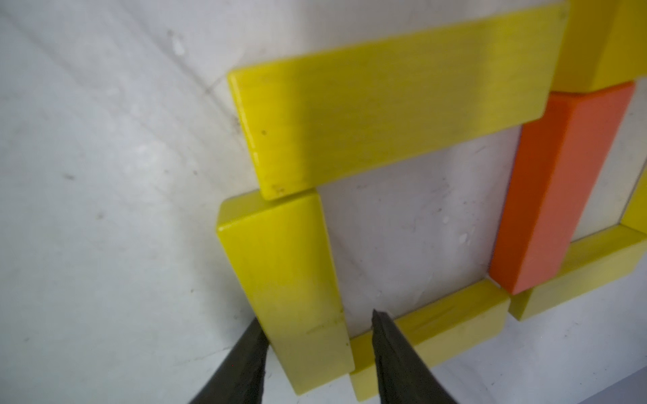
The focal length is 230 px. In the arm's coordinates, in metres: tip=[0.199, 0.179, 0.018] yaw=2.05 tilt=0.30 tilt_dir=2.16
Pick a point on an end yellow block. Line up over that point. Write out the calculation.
End yellow block: at (280, 259)
Going straight down, the gripper lands at: (321, 328)
Offset right in the image ≈ -0.016 m
Offset up in the image ≈ 0.043 m
Image right, in the arm's axes = (cos(yaw), sin(yaw)) = (cos(2.05), sin(2.05)) = (-0.461, 0.887)
Image up, in the arm's axes = (-sin(yaw), cos(yaw)) = (-0.887, -0.461)
Move = offset right × image right + offset up × image up = -0.016 × (-0.461, 0.887) + 0.043 × (-0.887, -0.461) = (-0.031, -0.034) m
Goal = tip + move = (0.199, 0.179) + (-0.031, -0.034) = (0.168, 0.145) m
Distance to move = √((-0.031)² + (-0.034)²) = 0.046 m
Lined up already (within 0.02 m)? 0.046 ≥ 0.02, so no
